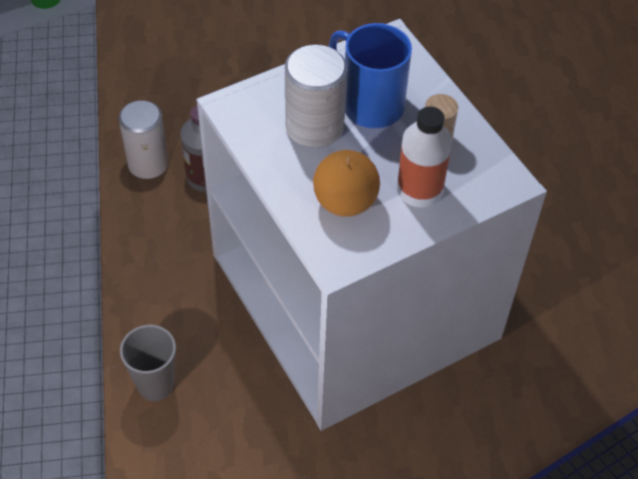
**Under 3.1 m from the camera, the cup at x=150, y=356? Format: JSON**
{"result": true}

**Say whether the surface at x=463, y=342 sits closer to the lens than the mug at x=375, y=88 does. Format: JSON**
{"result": false}

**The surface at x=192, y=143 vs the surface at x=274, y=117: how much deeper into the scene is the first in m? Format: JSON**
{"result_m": 0.29}

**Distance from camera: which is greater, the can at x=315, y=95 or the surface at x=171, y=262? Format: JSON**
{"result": "surface at x=171, y=262"}

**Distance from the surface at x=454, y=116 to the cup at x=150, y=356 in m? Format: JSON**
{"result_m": 0.56}

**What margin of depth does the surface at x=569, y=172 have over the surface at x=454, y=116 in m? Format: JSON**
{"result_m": 0.49}

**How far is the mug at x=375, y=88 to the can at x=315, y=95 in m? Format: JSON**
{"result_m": 0.08}

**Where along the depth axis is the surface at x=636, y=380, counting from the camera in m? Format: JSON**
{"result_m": 1.58}

